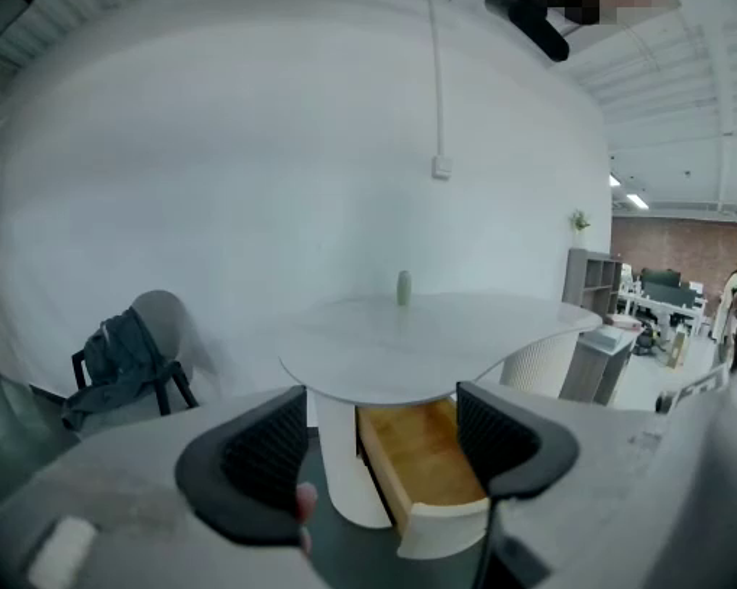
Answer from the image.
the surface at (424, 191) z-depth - 0.854 m
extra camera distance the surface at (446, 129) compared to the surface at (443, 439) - 0.330 m
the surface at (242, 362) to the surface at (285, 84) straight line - 1.178 m
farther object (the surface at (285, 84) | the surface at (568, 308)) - the surface at (568, 308)
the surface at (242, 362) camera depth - 0.861 m
